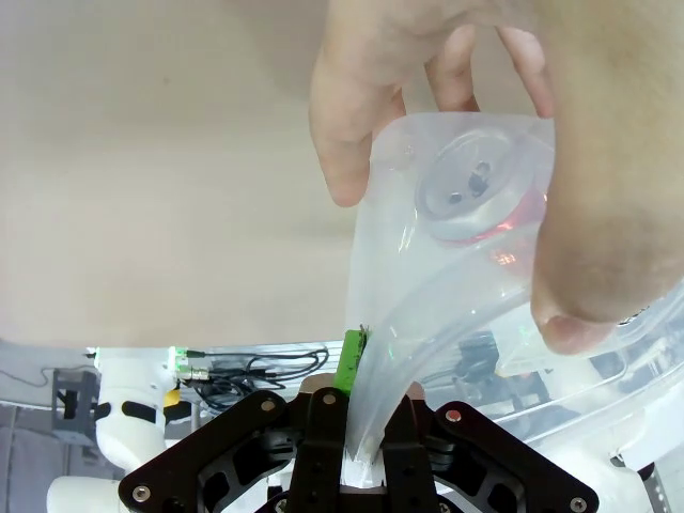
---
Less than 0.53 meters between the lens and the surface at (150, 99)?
yes

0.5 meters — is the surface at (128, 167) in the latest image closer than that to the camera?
yes

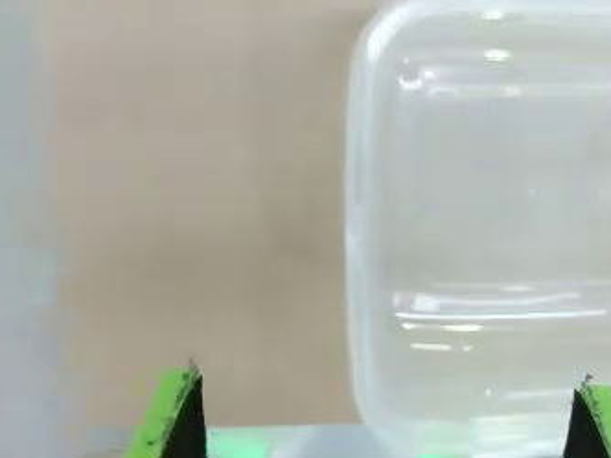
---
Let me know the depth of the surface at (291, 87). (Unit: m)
0.359

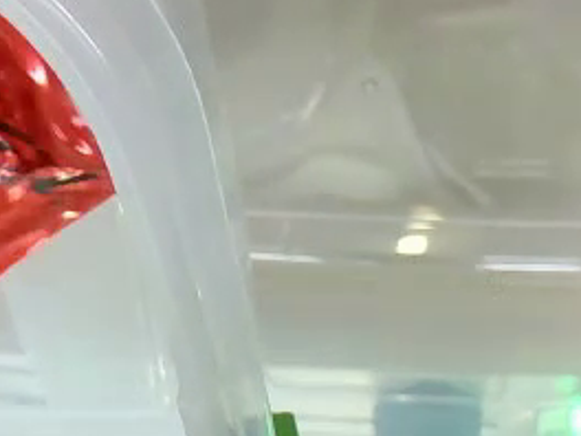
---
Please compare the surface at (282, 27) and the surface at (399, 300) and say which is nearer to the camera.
surface at (282, 27)

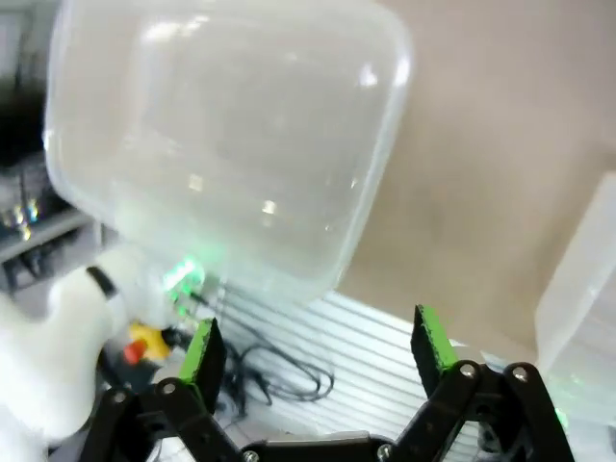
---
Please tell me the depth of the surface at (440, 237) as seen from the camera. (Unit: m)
0.298

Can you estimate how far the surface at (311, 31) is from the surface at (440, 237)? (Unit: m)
0.215

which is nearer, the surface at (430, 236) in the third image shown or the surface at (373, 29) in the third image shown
surface at (373, 29) in the third image shown

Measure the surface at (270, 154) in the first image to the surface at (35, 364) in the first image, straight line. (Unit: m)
2.709

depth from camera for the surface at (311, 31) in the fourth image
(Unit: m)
0.268

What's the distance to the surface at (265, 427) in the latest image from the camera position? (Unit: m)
0.707

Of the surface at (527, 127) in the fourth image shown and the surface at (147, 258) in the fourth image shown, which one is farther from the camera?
surface at (147, 258) in the fourth image shown

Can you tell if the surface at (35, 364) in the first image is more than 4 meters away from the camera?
no

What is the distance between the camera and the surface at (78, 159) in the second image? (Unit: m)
0.369

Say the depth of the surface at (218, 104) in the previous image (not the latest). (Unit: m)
0.302

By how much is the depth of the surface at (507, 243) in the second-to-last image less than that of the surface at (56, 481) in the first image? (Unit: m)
0.056

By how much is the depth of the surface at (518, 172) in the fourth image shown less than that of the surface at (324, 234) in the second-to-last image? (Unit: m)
0.074

